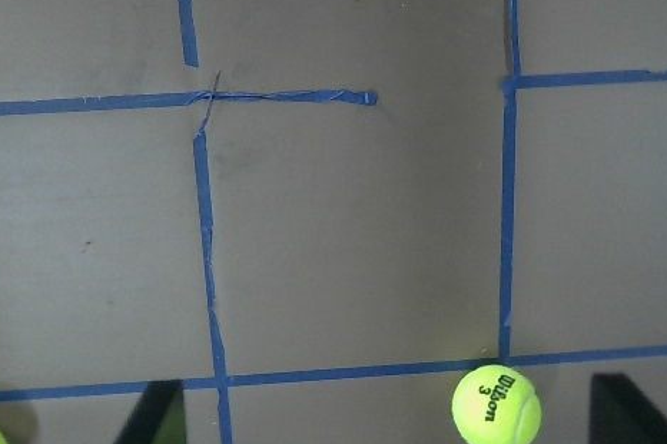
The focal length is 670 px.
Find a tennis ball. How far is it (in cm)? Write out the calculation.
Pixel: (498, 408)
Edges: (457, 430), (535, 391)
Span in the image = sqrt((535 - 457)^2 + (430 - 391)^2) = 87 px
True span: about 6.9 cm
Distance from the camera = focal length * true span / span in the image = 670 * 6.9 / 87 = 53.1 cm
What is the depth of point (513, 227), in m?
0.533
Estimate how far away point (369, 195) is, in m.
0.521
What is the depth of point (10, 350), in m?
0.538
